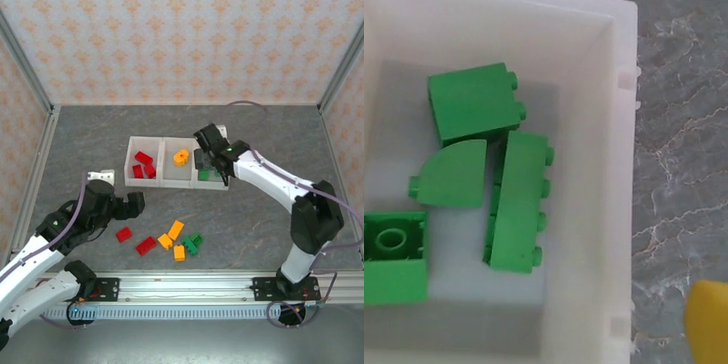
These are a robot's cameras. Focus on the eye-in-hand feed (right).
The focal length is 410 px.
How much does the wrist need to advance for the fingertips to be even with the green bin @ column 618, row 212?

Around 0.053 m.

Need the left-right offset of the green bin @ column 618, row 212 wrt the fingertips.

Right by 0.040 m.

